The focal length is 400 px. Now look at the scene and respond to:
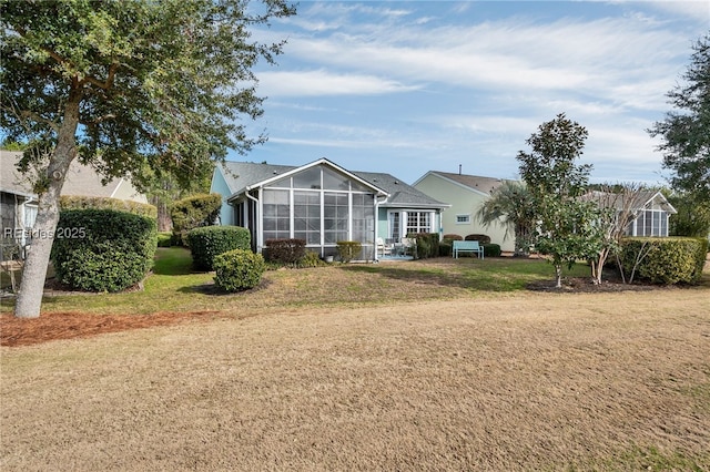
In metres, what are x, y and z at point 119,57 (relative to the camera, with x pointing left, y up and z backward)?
(3.96, 3.01, -6.73)

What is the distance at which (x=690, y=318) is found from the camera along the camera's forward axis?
7.20 metres

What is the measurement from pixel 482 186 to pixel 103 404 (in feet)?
91.5

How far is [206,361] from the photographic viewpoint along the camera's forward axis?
476cm

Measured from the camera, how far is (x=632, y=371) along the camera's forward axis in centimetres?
448

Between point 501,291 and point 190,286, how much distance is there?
8604mm

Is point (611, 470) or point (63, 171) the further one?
point (63, 171)

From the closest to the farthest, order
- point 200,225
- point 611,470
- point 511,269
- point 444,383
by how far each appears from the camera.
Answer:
point 611,470, point 444,383, point 511,269, point 200,225

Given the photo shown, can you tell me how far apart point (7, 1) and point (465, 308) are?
30.3 ft

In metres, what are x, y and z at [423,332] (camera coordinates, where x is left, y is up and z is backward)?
(-1.03, -1.46, -6.04)

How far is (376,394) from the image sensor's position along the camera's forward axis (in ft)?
12.6

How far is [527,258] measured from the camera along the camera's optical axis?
21.0 meters

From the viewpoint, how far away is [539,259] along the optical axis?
66.1 ft

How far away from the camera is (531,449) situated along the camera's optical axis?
2.95 meters

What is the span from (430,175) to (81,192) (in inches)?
892

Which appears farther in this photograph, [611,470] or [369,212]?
[369,212]

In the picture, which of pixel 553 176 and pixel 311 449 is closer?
pixel 311 449

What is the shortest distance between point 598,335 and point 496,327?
1.44 m

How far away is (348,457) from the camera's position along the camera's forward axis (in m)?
2.84

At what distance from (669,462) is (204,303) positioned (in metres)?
8.42

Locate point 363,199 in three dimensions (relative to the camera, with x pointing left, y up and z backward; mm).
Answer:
(-368, 1596, -17766)

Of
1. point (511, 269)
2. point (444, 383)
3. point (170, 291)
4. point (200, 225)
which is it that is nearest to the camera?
point (444, 383)

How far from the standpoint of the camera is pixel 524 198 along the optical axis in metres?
20.6
